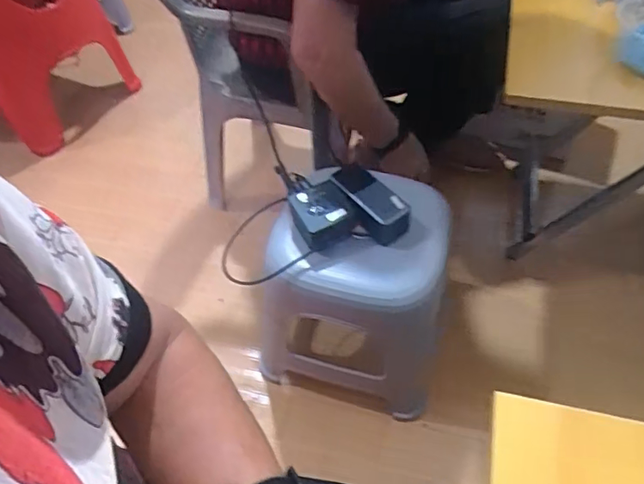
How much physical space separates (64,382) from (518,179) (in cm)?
119.6

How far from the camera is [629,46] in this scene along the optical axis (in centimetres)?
68.9

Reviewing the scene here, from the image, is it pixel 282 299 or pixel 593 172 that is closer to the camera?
pixel 282 299

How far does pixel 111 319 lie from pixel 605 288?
1.08 meters

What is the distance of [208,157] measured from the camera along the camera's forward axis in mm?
1111

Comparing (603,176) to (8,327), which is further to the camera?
(603,176)

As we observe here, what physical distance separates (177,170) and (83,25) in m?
0.40

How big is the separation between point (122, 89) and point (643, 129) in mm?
1387

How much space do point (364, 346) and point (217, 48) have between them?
22.88 inches

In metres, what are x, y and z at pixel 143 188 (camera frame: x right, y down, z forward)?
(-0.436, -0.131, 1.263)

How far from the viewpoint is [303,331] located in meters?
0.79

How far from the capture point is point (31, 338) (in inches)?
8.10

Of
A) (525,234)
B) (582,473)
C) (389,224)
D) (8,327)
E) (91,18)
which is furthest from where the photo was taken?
(91,18)

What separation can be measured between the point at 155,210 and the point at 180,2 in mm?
593

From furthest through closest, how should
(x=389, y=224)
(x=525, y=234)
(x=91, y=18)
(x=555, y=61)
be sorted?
(x=91, y=18)
(x=525, y=234)
(x=555, y=61)
(x=389, y=224)

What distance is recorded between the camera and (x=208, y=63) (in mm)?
925

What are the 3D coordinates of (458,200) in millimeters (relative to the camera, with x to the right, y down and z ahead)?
(324, -99, 1227)

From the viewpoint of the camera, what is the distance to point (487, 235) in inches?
46.03

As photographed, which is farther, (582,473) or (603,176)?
(603,176)

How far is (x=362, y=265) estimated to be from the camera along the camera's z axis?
73.8cm

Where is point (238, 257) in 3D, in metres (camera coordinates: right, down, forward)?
(-0.175, 0.033, 1.086)

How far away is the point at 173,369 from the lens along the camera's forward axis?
0.32m

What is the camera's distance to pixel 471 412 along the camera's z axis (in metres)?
0.91
